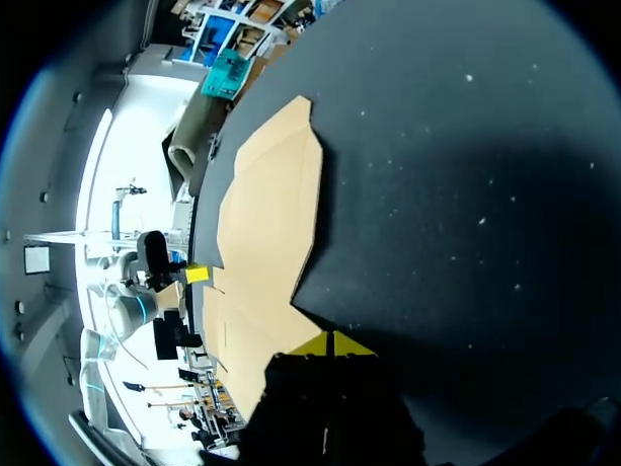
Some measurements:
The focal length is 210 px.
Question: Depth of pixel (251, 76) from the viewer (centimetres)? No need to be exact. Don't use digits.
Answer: One hundred thirty-nine centimetres

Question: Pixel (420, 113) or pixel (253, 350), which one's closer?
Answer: Pixel (420, 113)

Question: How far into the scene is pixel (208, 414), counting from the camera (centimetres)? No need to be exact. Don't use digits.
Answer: One hundred eighty-six centimetres

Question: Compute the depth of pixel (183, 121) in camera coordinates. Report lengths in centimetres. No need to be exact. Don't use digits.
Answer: One hundred forty-three centimetres

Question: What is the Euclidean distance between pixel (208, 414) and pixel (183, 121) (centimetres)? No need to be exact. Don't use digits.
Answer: Three hundred forty-eight centimetres

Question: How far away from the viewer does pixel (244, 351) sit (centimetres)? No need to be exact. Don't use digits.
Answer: Twenty-two centimetres

